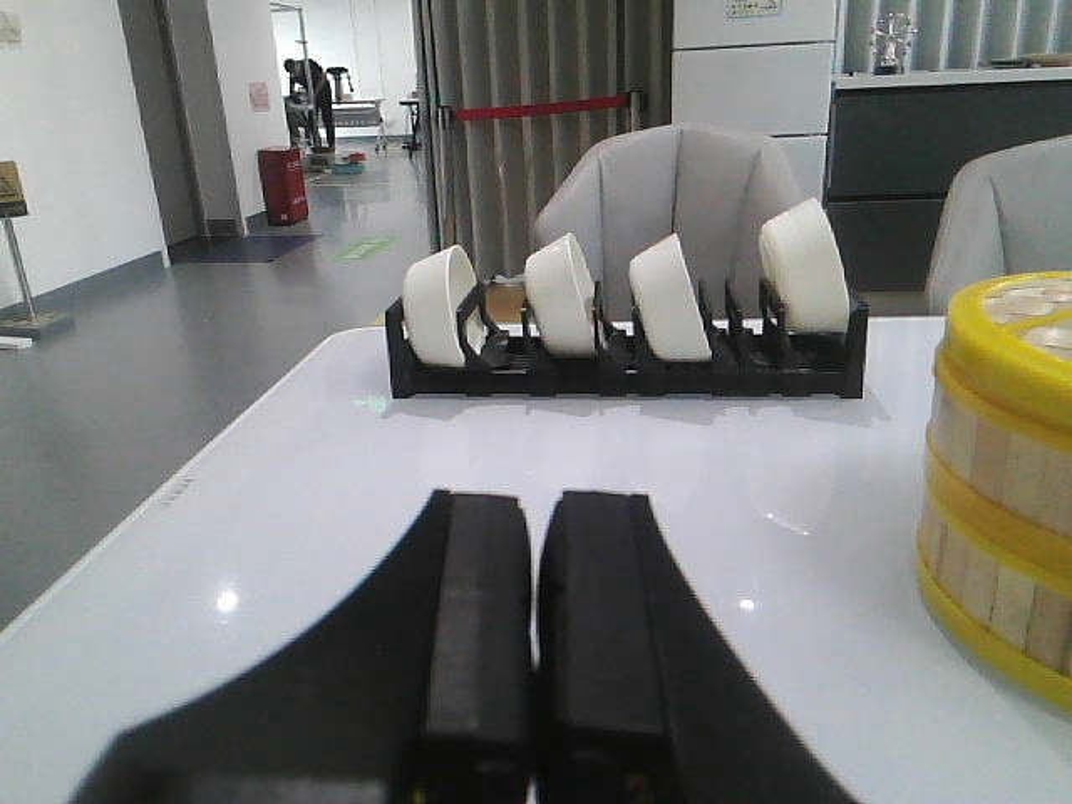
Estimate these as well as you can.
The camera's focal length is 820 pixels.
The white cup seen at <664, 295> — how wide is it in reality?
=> Probably around 4.6 cm.
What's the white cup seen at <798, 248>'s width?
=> Around 5.6 cm, I'd say.
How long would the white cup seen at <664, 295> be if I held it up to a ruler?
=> Approximately 10.0 cm.
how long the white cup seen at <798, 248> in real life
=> 10.5 cm.
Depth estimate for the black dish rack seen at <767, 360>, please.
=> 71.1 cm.
